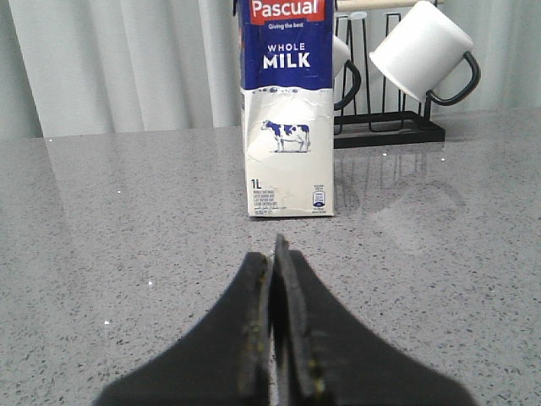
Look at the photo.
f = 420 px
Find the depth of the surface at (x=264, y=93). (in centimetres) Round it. ~32 cm
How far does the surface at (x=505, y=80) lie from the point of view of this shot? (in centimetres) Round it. ~70 cm
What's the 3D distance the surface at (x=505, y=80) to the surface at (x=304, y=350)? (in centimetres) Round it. ~77 cm
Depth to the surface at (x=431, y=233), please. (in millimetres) ~327 mm
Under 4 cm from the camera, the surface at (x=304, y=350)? no
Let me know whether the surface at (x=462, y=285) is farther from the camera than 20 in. no
